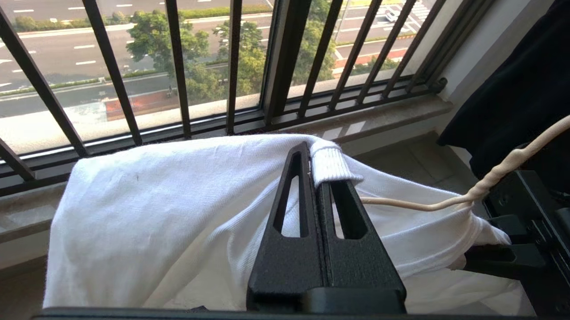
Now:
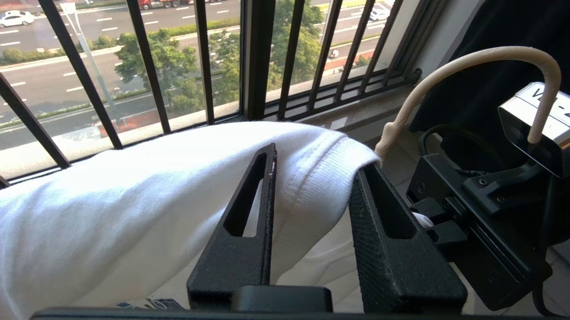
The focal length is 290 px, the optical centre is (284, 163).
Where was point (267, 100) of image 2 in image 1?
[289, 96]
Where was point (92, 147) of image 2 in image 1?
[106, 129]
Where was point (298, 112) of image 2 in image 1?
[318, 111]
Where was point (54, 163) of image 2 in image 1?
[67, 142]
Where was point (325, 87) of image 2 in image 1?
[349, 88]
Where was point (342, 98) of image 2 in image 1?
[364, 101]
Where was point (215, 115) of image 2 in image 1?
[235, 108]
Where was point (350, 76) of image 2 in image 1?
[375, 79]
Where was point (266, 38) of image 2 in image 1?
[298, 34]
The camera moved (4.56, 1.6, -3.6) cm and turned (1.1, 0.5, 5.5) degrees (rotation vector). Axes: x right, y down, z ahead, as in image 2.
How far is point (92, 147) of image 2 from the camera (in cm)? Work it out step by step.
Same point in image 1: (106, 129)
Lens distortion: small
Corrected for the turn = (106, 129) rotated by (-1.1, -0.5, -5.5) degrees = (101, 152)
Disparity in x = 101 − 92 = 9 px, too small to triangulate
Estimated depth ≈ 85.3 cm
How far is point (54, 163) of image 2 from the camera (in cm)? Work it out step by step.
Same point in image 1: (67, 142)
Lens distortion: small
Corrected for the turn = (67, 142) rotated by (-1.1, -0.5, -5.5) degrees = (62, 169)
Disparity in x = 62 − 54 = 8 px, too small to triangulate
Estimated depth ≈ 83.1 cm
